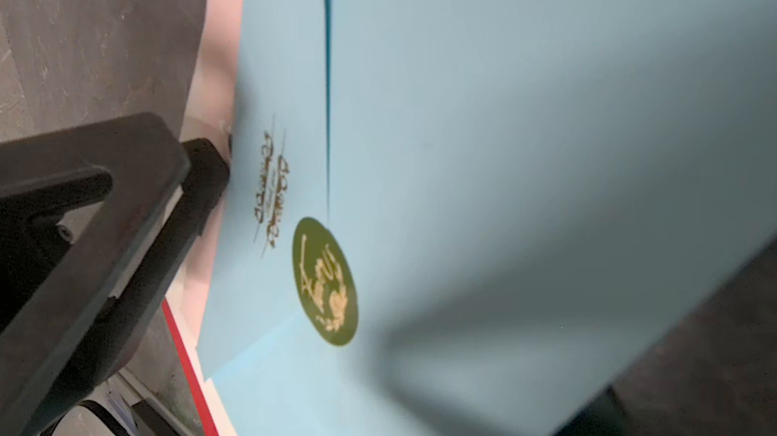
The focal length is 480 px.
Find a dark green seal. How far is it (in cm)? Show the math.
Position in the image: (325, 282)
Edge pixels: (304, 218), (342, 345)
Size in the image = √((342 − 304)² + (345 − 218)²) = 133 px
Real size ≈ 3.3 cm
Distance = focal length × real size ÷ size in the image = 480 × 3.3 ÷ 133 = 11.9 cm
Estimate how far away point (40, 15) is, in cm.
31.0
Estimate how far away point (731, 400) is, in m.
0.064
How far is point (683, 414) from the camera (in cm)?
6.9
